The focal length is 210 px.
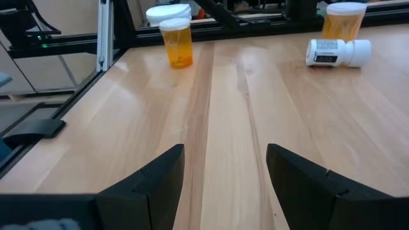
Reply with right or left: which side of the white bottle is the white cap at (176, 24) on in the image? left
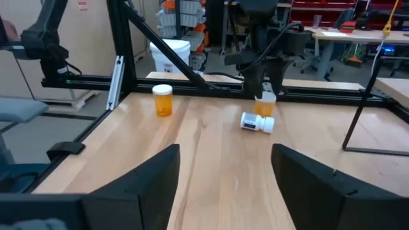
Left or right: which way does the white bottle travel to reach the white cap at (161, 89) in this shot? left
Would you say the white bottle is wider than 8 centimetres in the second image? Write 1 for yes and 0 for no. 0
